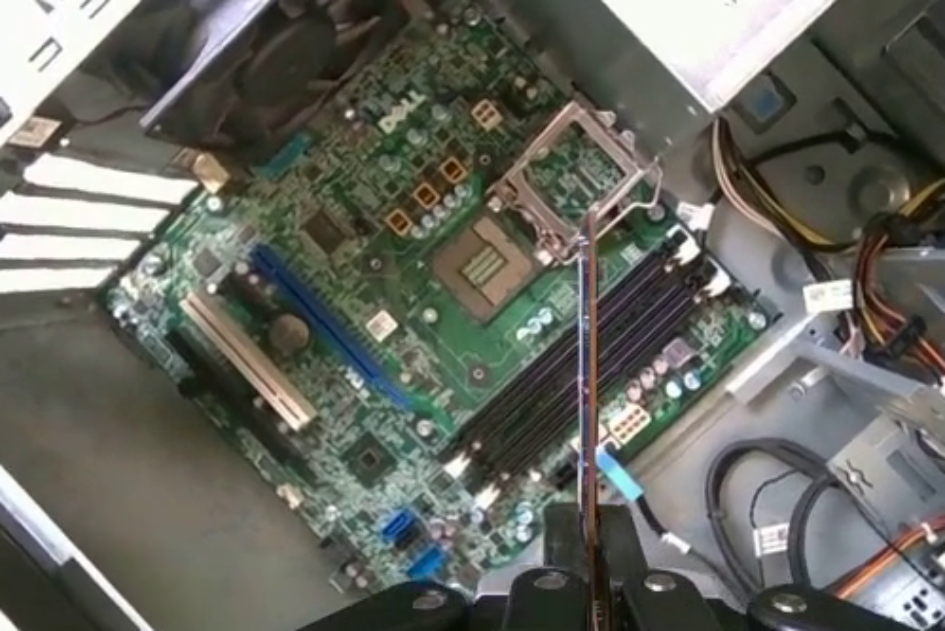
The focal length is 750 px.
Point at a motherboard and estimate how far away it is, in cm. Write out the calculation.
Position in the image: (364, 307)
Endpoints: (251, 460), (629, 142)
Size in the image = sqrt((629 - 251)^2 + (460 - 142)^2) = 494 px
Real size ≈ 24.6 cm
Distance = focal length * real size / size in the image = 750 * 24.6 / 494 = 37.3 cm
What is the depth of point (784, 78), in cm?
36.7
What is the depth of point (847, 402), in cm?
37.1
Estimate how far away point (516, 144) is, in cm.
36.6
